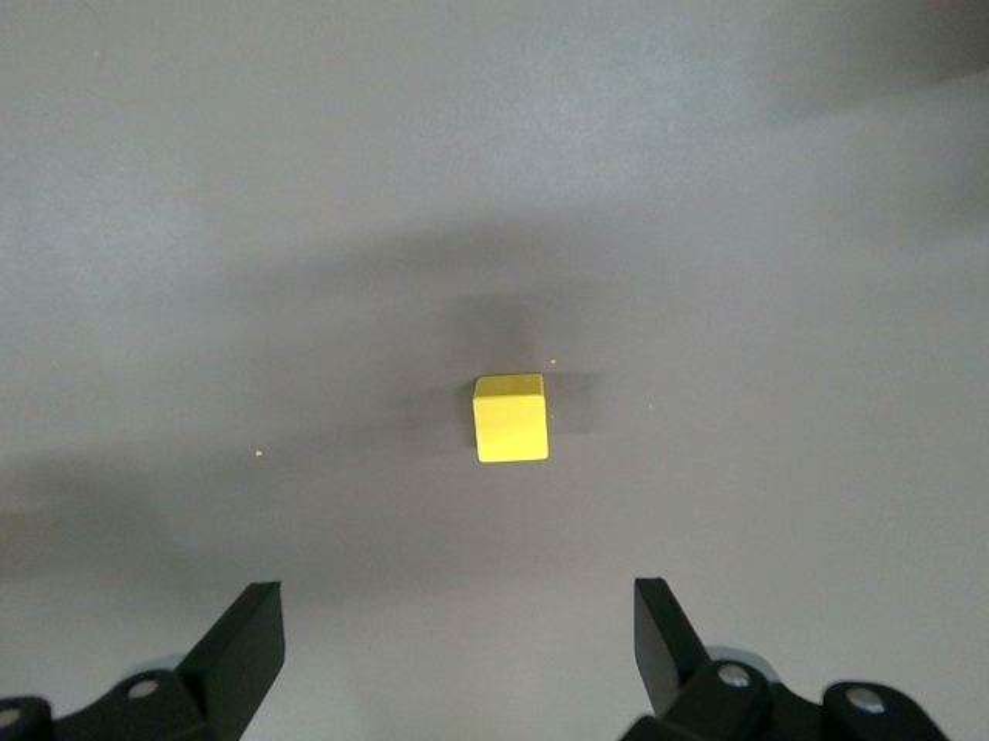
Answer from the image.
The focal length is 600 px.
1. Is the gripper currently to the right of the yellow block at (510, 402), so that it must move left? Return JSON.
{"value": false}
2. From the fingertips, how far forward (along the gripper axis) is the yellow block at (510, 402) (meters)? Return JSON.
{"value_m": 0.255}
